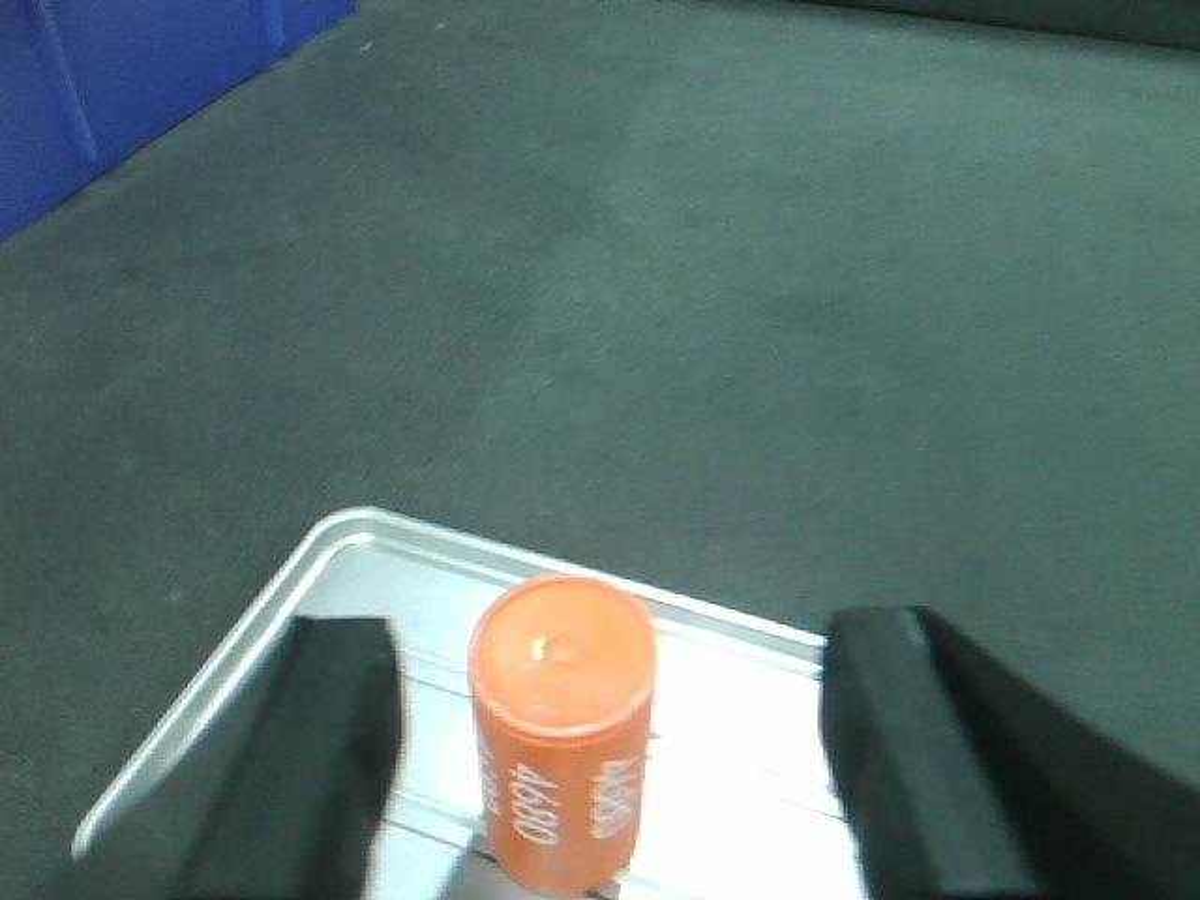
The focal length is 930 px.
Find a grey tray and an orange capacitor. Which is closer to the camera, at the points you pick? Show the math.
Grey tray: at (739, 814), depth ≈ 26.8 cm
Orange capacitor: at (565, 645), depth ≈ 21.6 cm
Comparison: 21.6 < 26.8
Closer to the camera: orange capacitor
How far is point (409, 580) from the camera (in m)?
0.32
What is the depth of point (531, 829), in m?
0.23
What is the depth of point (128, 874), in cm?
7.0
